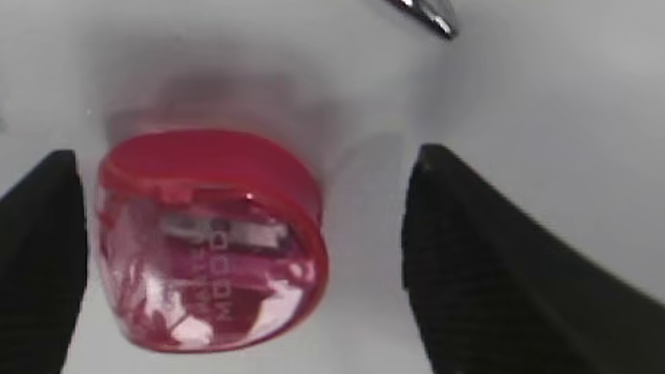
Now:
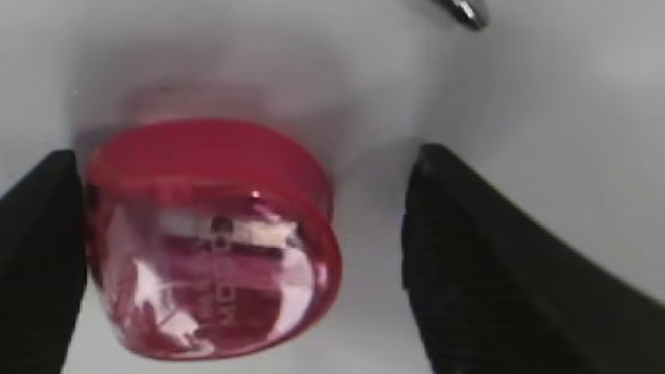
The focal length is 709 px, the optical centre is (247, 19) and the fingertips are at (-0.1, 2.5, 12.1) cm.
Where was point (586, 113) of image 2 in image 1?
[560, 111]
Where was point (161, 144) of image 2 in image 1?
[163, 151]
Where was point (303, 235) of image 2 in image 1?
[293, 235]
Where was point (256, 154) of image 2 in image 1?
[249, 160]
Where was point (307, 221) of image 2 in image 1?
[296, 221]
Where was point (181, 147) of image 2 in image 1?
[181, 153]
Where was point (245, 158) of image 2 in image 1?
[239, 164]
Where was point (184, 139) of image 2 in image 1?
[184, 147]
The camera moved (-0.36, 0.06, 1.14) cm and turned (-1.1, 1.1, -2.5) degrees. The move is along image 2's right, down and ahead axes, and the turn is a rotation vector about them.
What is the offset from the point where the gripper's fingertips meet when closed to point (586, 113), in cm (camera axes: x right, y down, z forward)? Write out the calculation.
Match in image 1: (560, 111)
Lens distortion: small
Without the rotation = (560, 111) rotated by (1.1, -1.1, 2.5) degrees = (539, 110)
Parallax in x = 539 - 586 = -47 px
Pixels from centre = 539 - 247 = 292 px
Depth = (focal length * move right - pixels from centre * move ahead) / parallax = (709 * (-0.36) - 292 * 1.14) / (-47) = (-255.24 - 332.88) / (-47) = -588.12 / (-47) = 12.5 cm
Right of the camera = (x - centre x) * depth / focal length = (586 - 247) * 12.5 / 709 = 6.0 cm
Down from the camera = (y - centre y) * depth / focal length = (113 - 19) * 12.5 / 709 = 1.7 cm
From the fingertips = (right, down, depth) - fingertips = (6.0, 1.7, 12.5) - (-0.1, 2.5, 12.1) = (6.1, -0.8, 0.4) cm
Between the fingers? no
